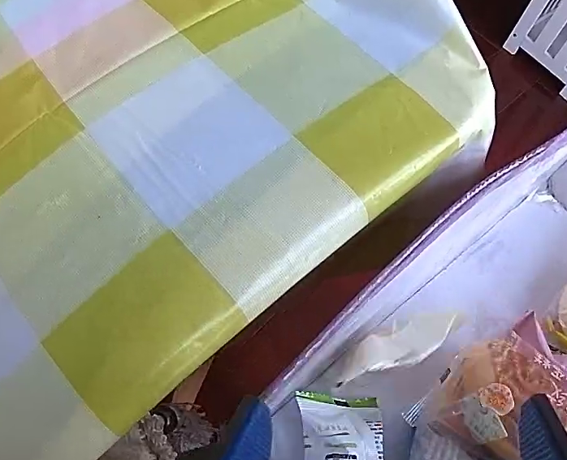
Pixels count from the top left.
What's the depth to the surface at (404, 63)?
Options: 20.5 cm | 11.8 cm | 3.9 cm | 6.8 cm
20.5 cm
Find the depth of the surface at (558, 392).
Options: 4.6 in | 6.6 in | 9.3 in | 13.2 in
9.3 in
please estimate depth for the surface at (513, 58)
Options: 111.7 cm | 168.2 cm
111.7 cm
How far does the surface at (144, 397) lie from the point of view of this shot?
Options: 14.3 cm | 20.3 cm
14.3 cm
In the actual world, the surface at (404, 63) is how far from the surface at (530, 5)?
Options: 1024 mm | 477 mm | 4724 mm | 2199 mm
1024 mm
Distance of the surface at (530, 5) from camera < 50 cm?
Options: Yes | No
No
